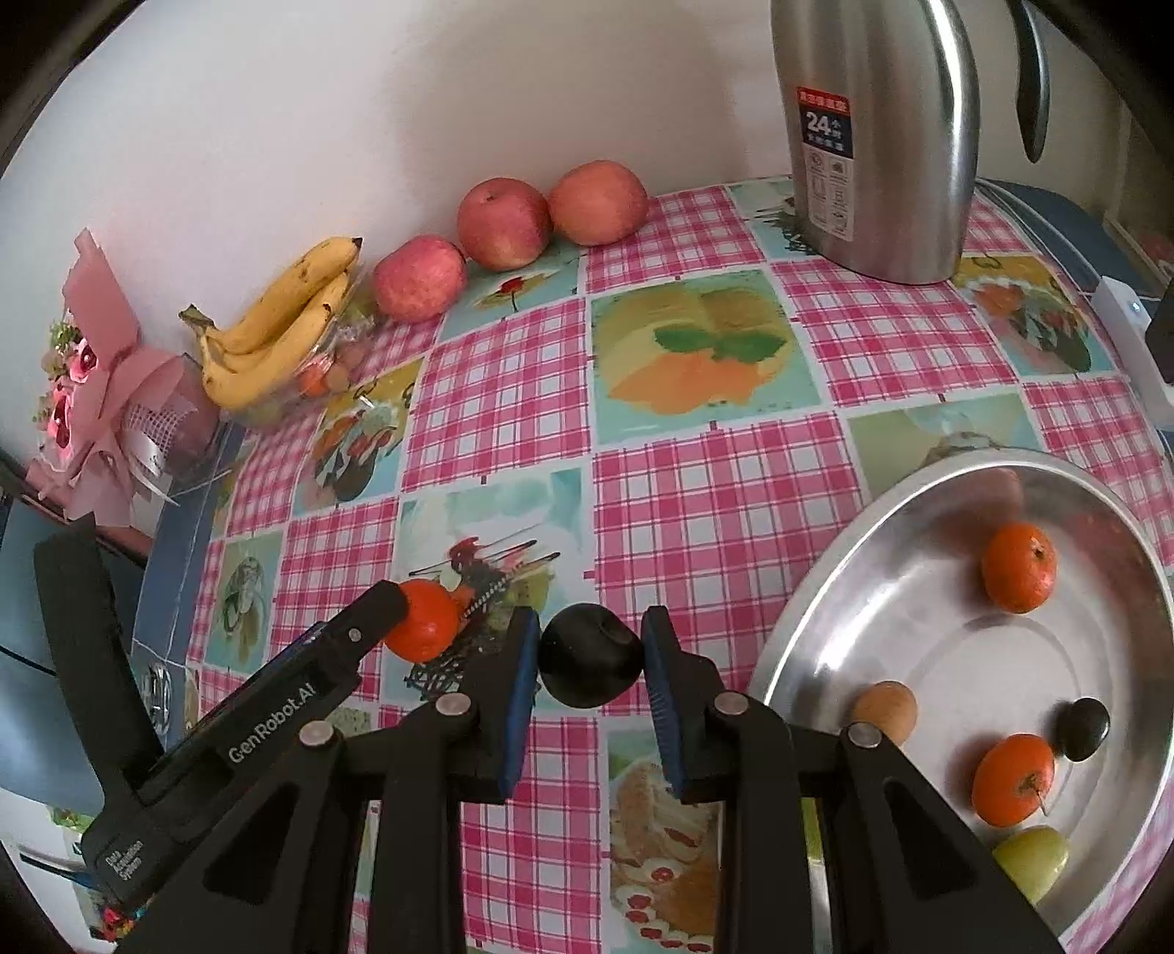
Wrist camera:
Operator: From the camera's point of view, is the dark round fruit or the metal basin farther away?
Robot: The metal basin
Operator: Width of the dark round fruit please. Report lengths in centimetres. Round it.
Robot: Around 3 centimeters
